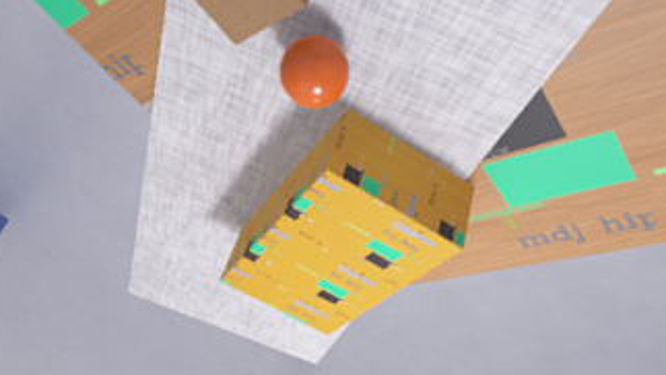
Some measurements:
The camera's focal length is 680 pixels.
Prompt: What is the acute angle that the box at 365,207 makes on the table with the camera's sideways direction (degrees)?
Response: 60

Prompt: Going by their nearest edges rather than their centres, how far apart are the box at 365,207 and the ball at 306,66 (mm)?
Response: 26

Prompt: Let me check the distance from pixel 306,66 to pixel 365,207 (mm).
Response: 101

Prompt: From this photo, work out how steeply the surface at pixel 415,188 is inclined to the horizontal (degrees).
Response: 90

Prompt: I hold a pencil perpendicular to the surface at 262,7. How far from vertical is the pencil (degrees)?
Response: 0

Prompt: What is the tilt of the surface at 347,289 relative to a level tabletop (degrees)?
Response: 0

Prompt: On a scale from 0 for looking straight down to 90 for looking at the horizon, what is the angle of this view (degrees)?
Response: 51

